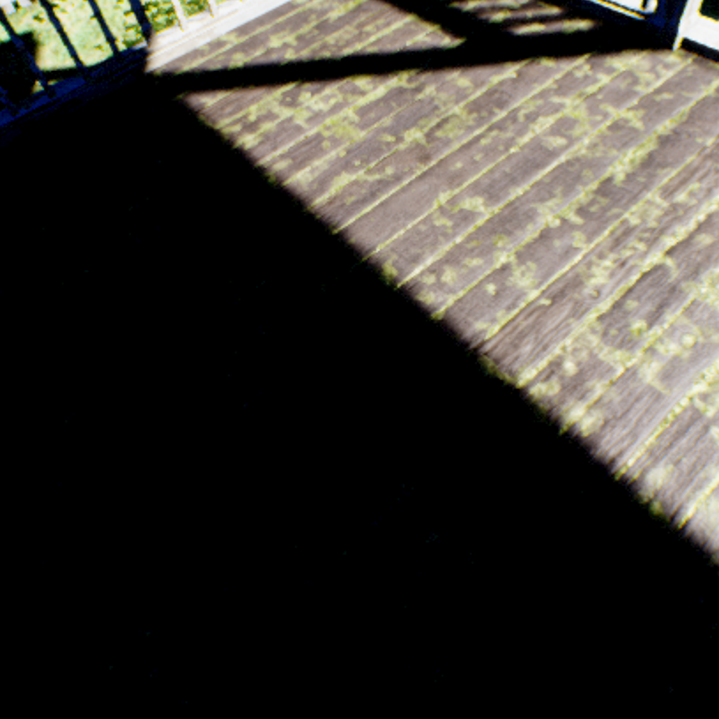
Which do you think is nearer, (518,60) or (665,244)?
(665,244)

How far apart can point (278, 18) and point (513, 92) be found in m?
2.00

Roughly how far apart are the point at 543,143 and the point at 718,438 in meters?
1.81

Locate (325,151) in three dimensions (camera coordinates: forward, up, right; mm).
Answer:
(3285, 1273, -199)

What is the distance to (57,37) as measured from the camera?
6154mm

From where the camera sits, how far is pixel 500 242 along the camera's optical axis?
2808mm

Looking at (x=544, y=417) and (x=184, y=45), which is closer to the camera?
(x=544, y=417)

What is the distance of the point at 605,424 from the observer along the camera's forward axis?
2315mm

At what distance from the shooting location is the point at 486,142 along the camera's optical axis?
317 centimetres

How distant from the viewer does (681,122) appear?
121 inches

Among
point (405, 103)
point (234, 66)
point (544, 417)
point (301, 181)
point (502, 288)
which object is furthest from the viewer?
point (234, 66)

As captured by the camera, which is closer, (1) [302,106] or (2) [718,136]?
(2) [718,136]

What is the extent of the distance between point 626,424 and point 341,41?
3219mm

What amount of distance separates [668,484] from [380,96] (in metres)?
2.74

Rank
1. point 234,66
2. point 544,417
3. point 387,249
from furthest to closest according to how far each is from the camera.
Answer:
1. point 234,66
2. point 387,249
3. point 544,417

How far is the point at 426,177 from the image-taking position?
10.1 ft

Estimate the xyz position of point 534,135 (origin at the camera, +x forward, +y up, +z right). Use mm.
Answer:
(3156, 1329, 1033)

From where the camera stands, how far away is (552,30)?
11.9 feet

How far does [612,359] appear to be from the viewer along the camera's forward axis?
8.01 ft

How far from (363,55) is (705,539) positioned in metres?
3.43

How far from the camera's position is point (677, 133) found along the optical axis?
9.96 feet

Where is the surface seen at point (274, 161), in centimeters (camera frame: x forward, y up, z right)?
(329, 121, -51)

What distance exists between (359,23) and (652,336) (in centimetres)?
309
